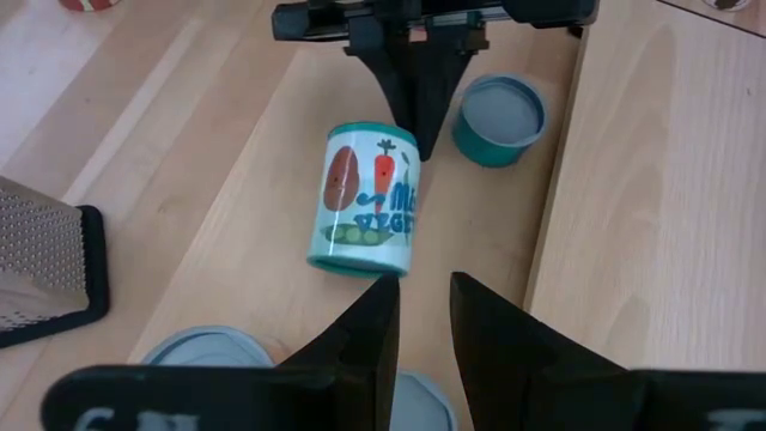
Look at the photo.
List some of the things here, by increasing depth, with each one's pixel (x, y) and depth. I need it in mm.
1. grey round lid: [212, 345]; 168 mm
2. metal grater: [43, 275]; 202 mm
3. grey round lid: [418, 404]; 219 mm
4. wooden board: [652, 247]; 243 mm
5. teal round container: [499, 117]; 286 mm
6. wooden board: [198, 135]; 287 mm
7. grey round lid: [502, 109]; 289 mm

